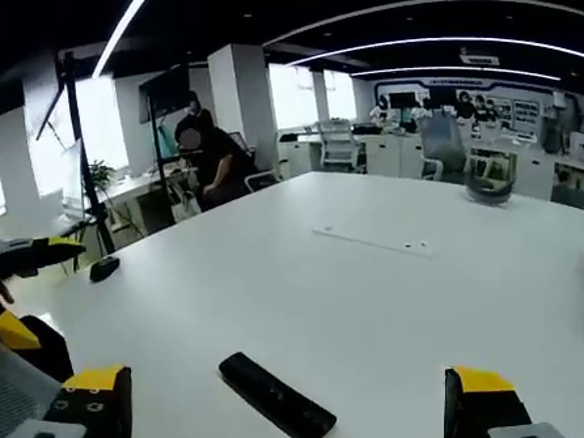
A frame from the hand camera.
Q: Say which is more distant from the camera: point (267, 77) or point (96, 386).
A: point (267, 77)
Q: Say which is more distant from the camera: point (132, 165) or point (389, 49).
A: point (389, 49)
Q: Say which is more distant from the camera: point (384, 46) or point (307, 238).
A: point (384, 46)
